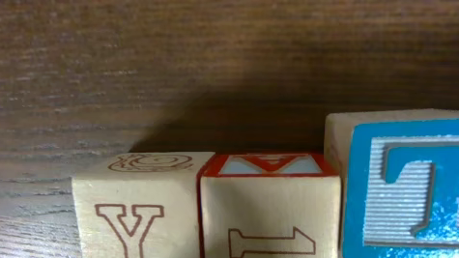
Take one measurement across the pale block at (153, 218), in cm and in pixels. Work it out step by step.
Actual span ≈ 3.0 cm
Opposite edges: (77, 212), (198, 222)
Span in pixels = √((198 - 77)² + (222 - 212)²) = 121 px
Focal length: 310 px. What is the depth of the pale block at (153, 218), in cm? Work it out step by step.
Depth = focal length · actual span / span in pixels = 310 · 3.0 / 121 = 7.7 cm
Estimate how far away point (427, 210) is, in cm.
6.1
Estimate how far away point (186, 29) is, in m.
0.091
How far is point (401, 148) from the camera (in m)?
0.059
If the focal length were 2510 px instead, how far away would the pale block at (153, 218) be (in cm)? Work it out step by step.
Depth = focal length · actual span / span in pixels = 2510 · 3.0 / 121 = 62.2 cm
